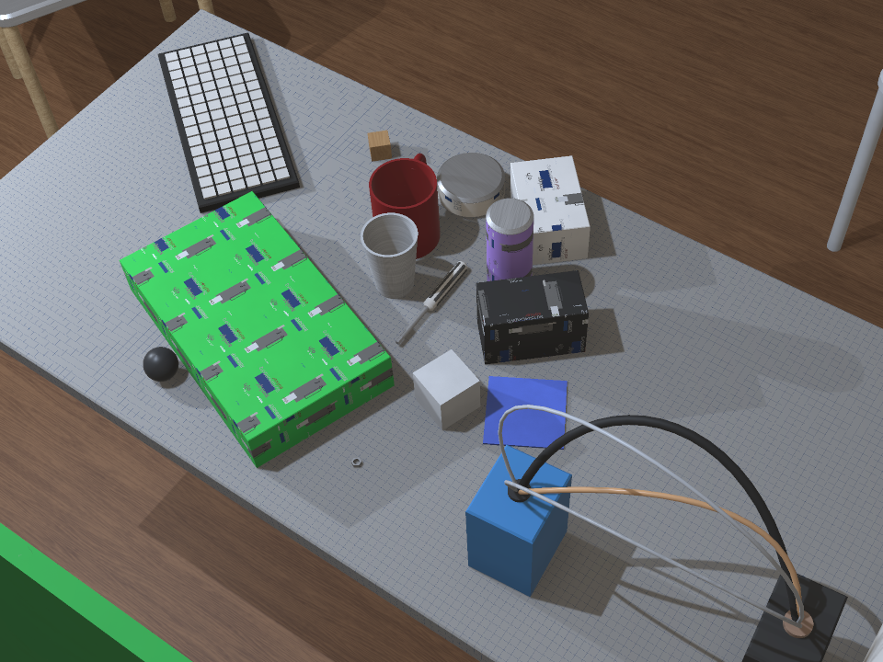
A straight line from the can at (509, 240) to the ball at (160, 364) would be 0.41 m long.
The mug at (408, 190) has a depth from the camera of 1.53 m.
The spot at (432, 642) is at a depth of 2.06 m.
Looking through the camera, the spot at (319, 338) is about 1.38 m away.
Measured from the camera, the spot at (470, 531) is 1.21 m away.
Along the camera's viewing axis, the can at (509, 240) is 1.37 m out.
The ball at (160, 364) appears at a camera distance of 1.40 m.
